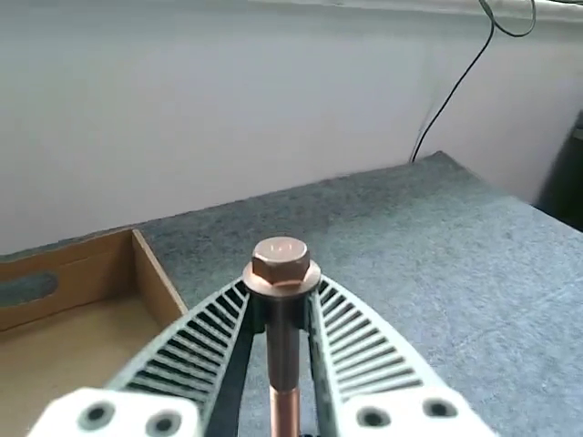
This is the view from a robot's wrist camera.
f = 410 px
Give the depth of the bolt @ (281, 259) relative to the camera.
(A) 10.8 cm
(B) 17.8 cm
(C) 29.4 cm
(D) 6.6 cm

A

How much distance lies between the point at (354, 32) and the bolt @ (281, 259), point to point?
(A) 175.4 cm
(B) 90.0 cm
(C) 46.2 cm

C

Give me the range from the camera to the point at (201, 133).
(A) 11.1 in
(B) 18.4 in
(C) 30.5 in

B

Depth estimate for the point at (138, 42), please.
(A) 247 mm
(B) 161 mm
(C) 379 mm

C

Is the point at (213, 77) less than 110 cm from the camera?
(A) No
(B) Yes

B

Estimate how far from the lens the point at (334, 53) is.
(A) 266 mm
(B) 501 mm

B

